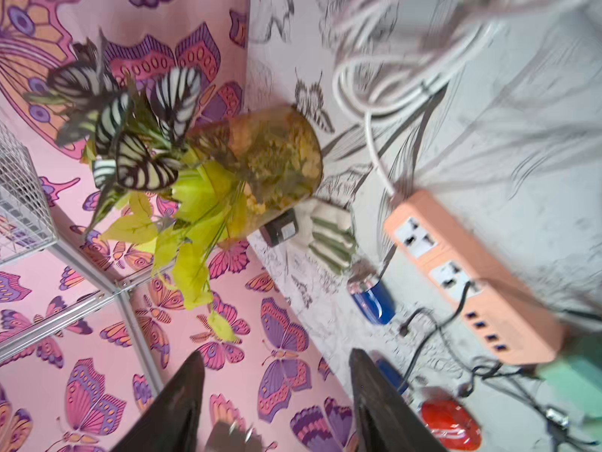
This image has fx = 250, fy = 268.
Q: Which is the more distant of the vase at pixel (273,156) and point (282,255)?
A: point (282,255)
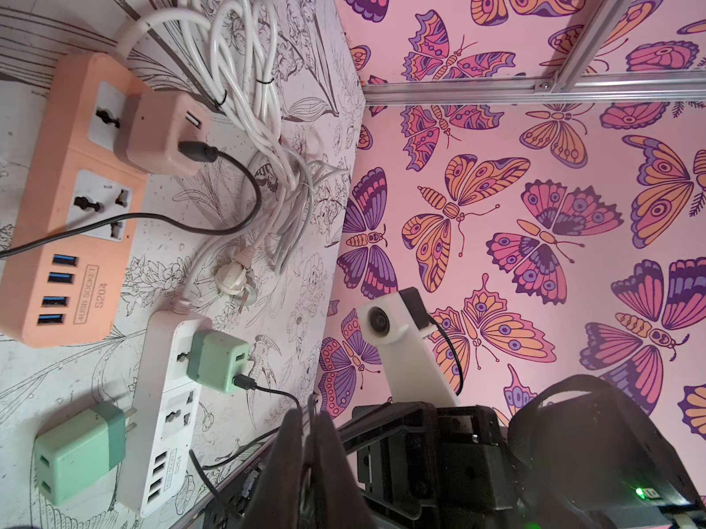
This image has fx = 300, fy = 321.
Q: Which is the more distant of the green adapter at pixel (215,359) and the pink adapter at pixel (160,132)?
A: green adapter
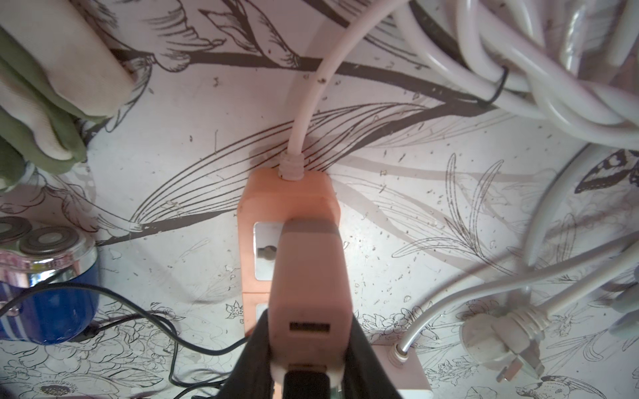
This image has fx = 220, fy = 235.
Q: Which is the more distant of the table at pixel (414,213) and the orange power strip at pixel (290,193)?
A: table
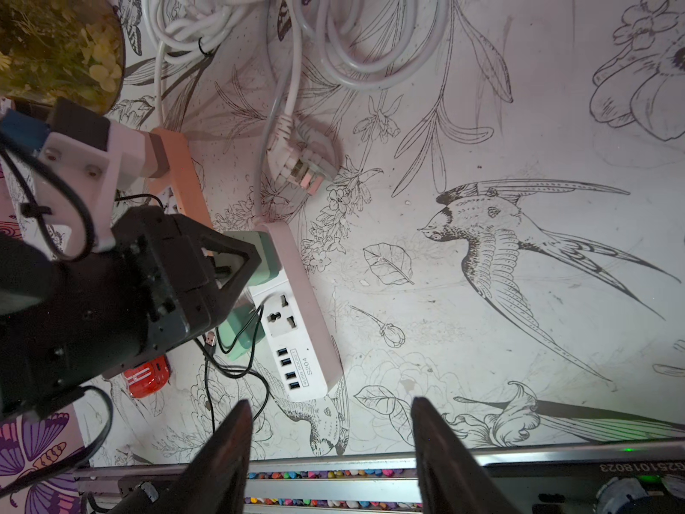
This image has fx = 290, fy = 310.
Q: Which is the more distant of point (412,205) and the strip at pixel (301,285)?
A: strip at pixel (301,285)
